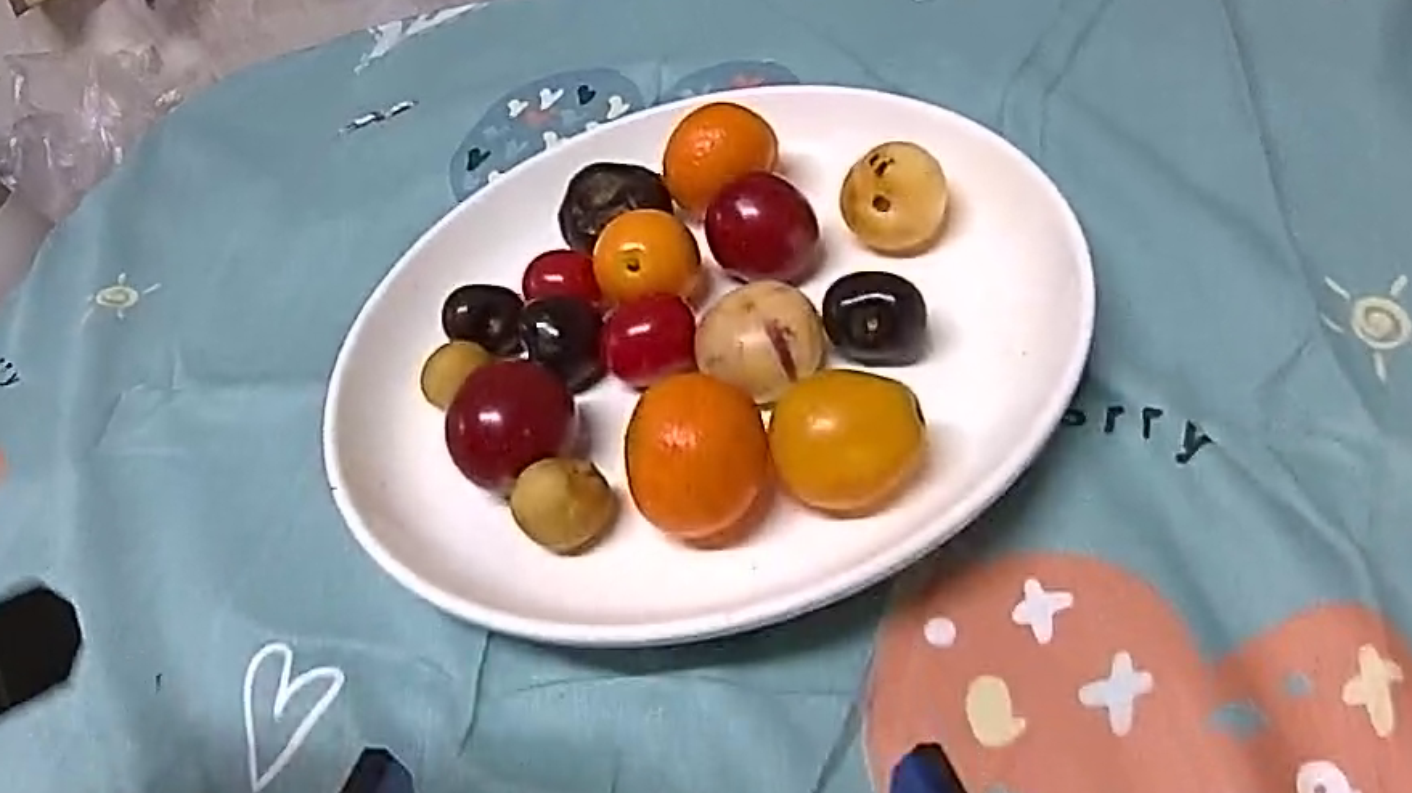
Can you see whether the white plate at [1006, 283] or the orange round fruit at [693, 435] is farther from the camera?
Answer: The white plate.
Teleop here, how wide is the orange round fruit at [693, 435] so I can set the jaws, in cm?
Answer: Roughly 3.8 cm.
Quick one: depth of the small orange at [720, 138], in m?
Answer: Roughly 0.346 m.
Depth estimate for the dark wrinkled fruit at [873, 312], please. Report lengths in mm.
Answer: Roughly 289 mm.
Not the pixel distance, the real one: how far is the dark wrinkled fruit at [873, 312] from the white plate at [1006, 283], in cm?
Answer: Roughly 5.0 cm.
